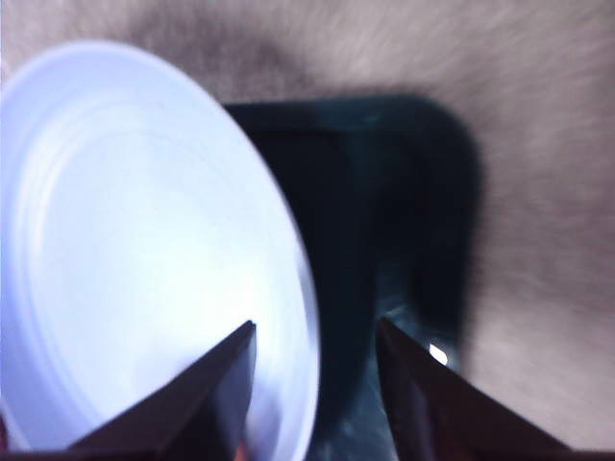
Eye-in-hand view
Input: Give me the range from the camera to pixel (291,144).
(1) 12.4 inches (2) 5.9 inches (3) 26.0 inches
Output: (2) 5.9 inches
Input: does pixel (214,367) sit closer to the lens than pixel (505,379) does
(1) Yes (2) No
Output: (1) Yes
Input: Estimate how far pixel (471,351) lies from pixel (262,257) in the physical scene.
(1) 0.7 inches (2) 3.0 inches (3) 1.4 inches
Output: (2) 3.0 inches
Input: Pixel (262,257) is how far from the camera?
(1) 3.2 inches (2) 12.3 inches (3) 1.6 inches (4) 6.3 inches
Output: (4) 6.3 inches
